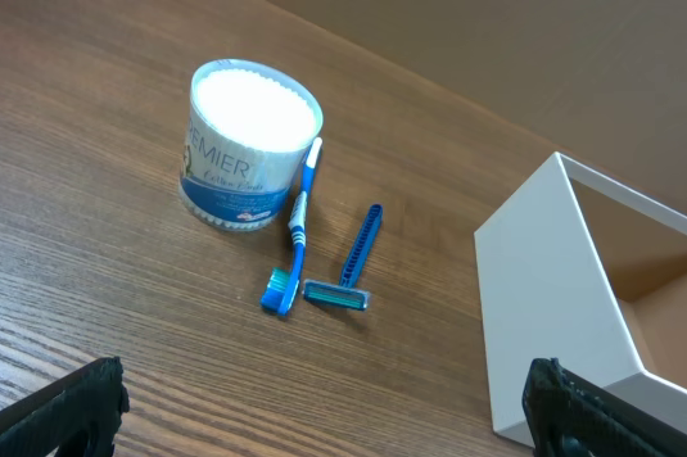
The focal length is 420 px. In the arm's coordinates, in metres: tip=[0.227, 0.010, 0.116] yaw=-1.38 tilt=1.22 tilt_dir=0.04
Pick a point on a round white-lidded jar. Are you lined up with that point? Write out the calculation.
Round white-lidded jar: pixel (248, 145)
Spot straight below the gripper: below the picture
Error right in the picture: about -0.024 m
Error up in the picture: about 0.151 m
Picture right, in the arm's axes = (cos(yaw), sin(yaw)) = (cos(-1.38), sin(-1.38)) = (0.190, -0.982)
Picture up, in the arm's axes = (-sin(yaw), cos(yaw)) = (0.982, 0.190)
Move = error right * picture right + error up * picture up = -0.024 * (0.190, -0.982) + 0.151 * (0.982, 0.190) = (0.144, 0.052) m
New position = tip + move = (0.227, 0.010) + (0.144, 0.052) = (0.371, 0.062) m
Length of the move = sqrt(0.144^2 + 0.052^2) = 0.153 m
Lined up (within 0.02 m)? 0.153 >= 0.02, so no
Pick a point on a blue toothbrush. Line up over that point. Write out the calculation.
Blue toothbrush: pixel (295, 236)
Spot straight below the gripper: below the picture
Error right in the picture: about 0.025 m
Error up in the picture: about 0.151 m
Picture right, in the arm's axes = (cos(yaw), sin(yaw)) = (cos(-1.38), sin(-1.38)) = (0.190, -0.982)
Picture up, in the arm's axes = (-sin(yaw), cos(yaw)) = (0.982, 0.190)
Move = error right * picture right + error up * picture up = 0.025 * (0.190, -0.982) + 0.151 * (0.982, 0.190) = (0.153, 0.004) m
New position = tip + move = (0.227, 0.010) + (0.153, 0.004) = (0.380, 0.014) m
Length of the move = sqrt(0.153^2 + 0.004^2) = 0.153 m
Lined up before the move (within 0.02 m)? 0.153 >= 0.02, so no
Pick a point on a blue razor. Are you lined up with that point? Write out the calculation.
Blue razor: pixel (352, 258)
Spot straight below the gripper: below the picture
Error right in the picture: about 0.071 m
Error up in the picture: about 0.149 m
Picture right, in the arm's axes = (cos(yaw), sin(yaw)) = (cos(-1.38), sin(-1.38)) = (0.190, -0.982)
Picture up, in the arm's axes = (-sin(yaw), cos(yaw)) = (0.982, 0.190)
Move = error right * picture right + error up * picture up = 0.071 * (0.190, -0.982) + 0.149 * (0.982, 0.190) = (0.160, -0.041) m
New position = tip + move = (0.227, 0.010) + (0.160, -0.041) = (0.387, -0.031) m
Length of the move = sqrt(0.160^2 + (-0.041)^2) = 0.165 m
Lined up (within 0.02 m)? 0.165 >= 0.02, so no
